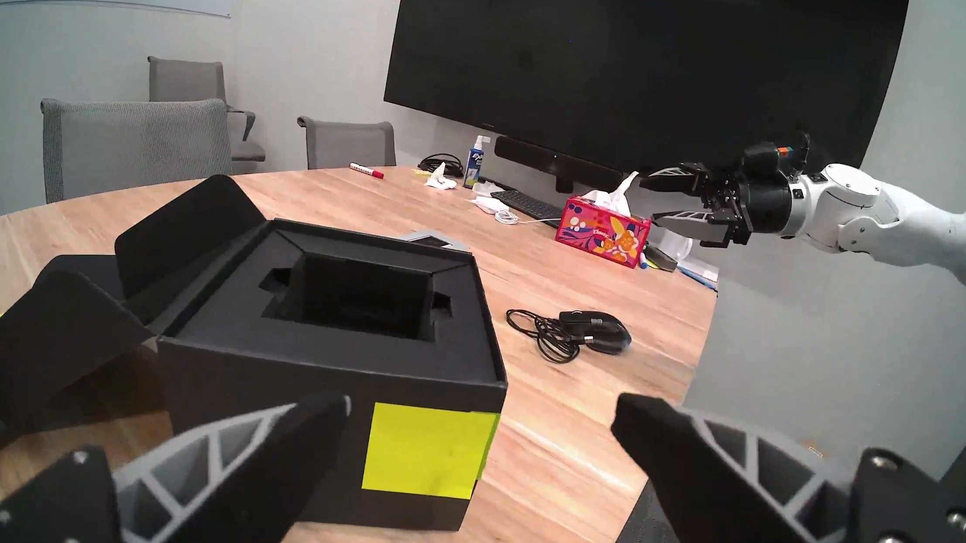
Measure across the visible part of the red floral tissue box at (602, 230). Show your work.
Physical span ≈ 22.8 cm
Edges: (561, 217), (644, 245)
Span in pixels = √((644 - 561)² + (245 - 217)²) = 88 px
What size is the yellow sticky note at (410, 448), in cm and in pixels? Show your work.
Physical span ≈ 7.9 cm
Edges: (368, 444), (486, 456)
Span in pixels = √((486 - 368)² + (456 - 444)²) = 119 px
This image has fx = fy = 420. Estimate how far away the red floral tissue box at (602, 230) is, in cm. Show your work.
Depth = focal length · physical span / span in pixels = 420 · 22.8 / 88 = 108.8 cm
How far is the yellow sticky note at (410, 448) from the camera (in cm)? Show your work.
Depth = focal length · physical span / span in pixels = 420 · 7.9 / 119 = 27.9 cm
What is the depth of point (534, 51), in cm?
136.3
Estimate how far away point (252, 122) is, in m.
2.331
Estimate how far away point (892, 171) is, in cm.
100.8
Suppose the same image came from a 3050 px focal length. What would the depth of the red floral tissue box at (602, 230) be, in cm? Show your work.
Depth = focal length · physical span / span in pixels = 3050 · 22.8 / 88 = 790.2 cm
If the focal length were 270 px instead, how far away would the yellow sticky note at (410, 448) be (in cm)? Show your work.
Depth = focal length · physical span / span in pixels = 270 · 7.9 / 119 = 17.9 cm
